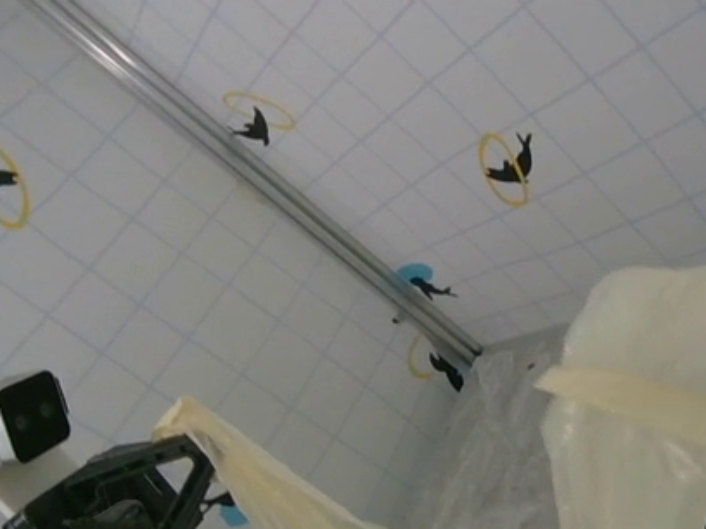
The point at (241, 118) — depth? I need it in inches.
~37.1 inches
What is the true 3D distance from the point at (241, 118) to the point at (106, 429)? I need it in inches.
~17.2 inches
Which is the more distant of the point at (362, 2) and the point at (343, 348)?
the point at (343, 348)
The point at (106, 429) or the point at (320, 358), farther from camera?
the point at (320, 358)
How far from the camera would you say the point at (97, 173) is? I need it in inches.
~35.8 inches
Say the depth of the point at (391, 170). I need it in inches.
~34.5 inches
